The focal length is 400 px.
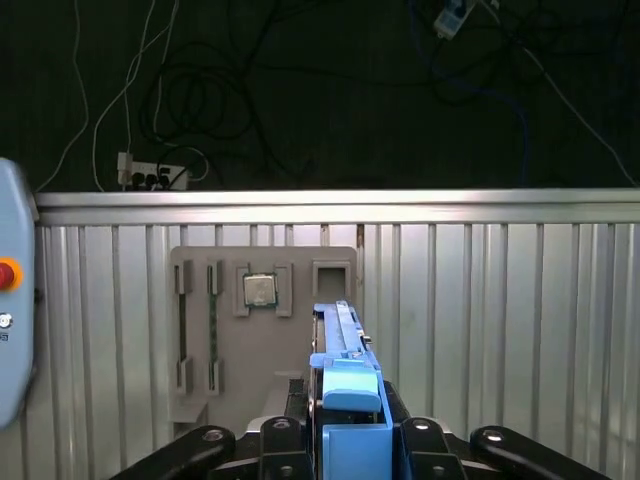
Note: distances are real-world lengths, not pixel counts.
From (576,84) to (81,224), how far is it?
1.430 m

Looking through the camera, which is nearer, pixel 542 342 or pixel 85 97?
pixel 542 342

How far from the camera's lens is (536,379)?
0.448 m

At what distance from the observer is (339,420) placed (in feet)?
0.405

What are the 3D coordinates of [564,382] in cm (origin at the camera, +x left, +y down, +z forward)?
(-27.8, 15.6, 44.5)

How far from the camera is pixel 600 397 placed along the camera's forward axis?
0.445 m

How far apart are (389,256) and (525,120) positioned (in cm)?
107.3

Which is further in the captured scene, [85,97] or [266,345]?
[85,97]

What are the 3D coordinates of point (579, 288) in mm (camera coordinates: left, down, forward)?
(-290, 48, 438)

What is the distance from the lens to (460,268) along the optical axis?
0.441 meters

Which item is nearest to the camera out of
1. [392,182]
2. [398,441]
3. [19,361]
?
[398,441]

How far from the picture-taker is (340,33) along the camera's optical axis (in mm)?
1235

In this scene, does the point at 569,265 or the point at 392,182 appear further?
the point at 392,182

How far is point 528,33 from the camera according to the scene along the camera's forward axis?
122.7 cm

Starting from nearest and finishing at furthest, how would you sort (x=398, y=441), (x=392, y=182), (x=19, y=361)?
(x=398, y=441) < (x=19, y=361) < (x=392, y=182)

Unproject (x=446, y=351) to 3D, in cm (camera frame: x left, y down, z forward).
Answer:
(-14.3, 12.0, 44.7)

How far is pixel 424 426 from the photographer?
11.1 cm

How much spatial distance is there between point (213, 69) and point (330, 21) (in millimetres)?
400

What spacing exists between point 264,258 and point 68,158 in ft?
3.920

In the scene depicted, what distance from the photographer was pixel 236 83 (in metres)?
1.258

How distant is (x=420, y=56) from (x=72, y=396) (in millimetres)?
1253

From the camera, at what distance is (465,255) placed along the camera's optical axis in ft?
1.447

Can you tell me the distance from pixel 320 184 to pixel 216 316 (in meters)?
0.877
